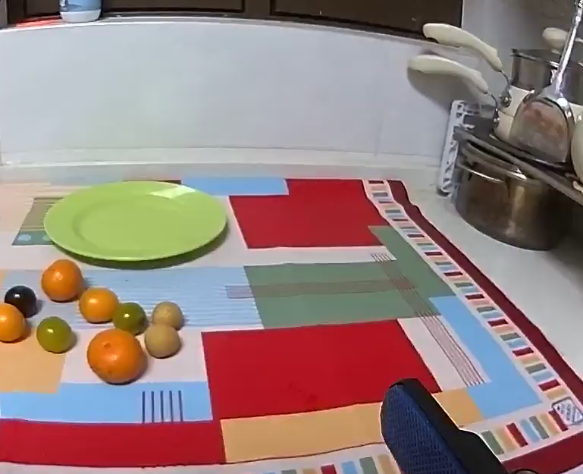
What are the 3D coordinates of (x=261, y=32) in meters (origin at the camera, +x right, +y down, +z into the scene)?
(-0.033, -0.287, 0.615)

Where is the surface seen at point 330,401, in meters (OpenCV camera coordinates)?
(0.033, 0.122, 0.335)

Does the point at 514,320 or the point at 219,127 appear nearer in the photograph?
the point at 514,320

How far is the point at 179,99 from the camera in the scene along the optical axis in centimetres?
62.7

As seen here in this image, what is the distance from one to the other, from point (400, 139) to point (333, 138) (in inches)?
4.79

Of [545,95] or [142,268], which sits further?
[545,95]

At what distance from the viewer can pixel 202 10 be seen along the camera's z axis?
63.8cm

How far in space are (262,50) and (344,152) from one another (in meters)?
0.208

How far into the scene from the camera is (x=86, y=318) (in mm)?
366

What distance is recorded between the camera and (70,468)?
0.788 ft

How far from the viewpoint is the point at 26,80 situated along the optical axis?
0.548 meters

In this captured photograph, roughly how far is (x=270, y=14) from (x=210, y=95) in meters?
0.171

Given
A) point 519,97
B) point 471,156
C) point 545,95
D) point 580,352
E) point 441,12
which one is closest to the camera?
point 580,352

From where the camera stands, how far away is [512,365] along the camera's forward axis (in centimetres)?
39.5

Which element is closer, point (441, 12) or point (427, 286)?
point (427, 286)

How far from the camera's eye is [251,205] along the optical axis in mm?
641

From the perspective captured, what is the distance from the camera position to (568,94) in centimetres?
53.8

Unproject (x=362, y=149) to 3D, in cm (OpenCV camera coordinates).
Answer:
(11.8, -14.0, 74.2)

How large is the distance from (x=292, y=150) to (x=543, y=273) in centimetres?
41.4

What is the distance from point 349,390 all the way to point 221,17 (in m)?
0.560

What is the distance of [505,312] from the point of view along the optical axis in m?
0.477

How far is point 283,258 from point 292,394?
20.9 cm

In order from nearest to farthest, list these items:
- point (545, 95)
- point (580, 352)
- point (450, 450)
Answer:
point (450, 450) → point (580, 352) → point (545, 95)
